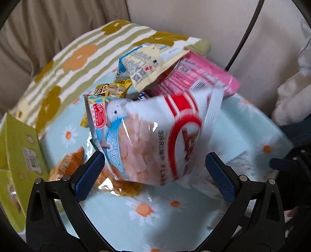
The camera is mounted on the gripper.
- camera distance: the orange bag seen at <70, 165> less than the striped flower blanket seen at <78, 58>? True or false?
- True.
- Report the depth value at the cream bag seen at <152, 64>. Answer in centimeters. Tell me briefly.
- I'd estimate 17.2 cm.
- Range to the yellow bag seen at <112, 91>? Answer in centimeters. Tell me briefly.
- About 17.1 cm.
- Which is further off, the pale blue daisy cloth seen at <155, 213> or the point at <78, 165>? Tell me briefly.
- The point at <78, 165> is more distant.
